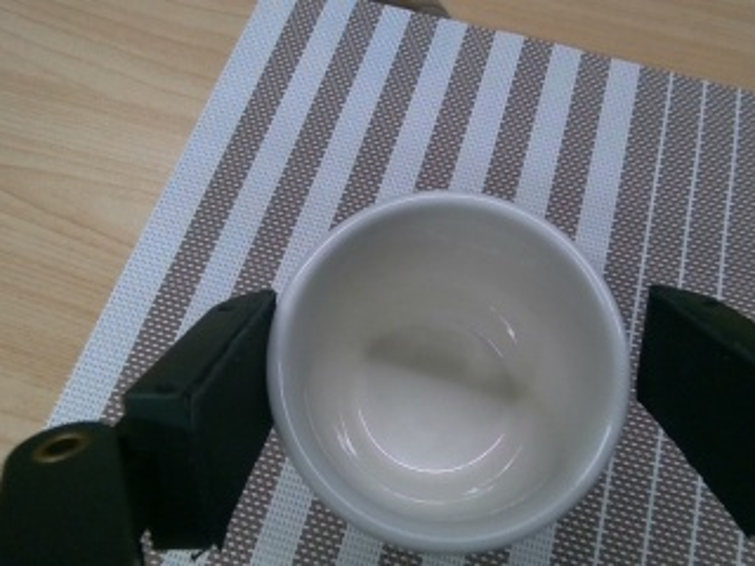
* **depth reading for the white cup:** 102 millimeters.
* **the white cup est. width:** 55 millimeters.
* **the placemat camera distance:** 179 millimeters.
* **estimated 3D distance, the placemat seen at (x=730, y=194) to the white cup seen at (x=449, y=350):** 137 millimeters.
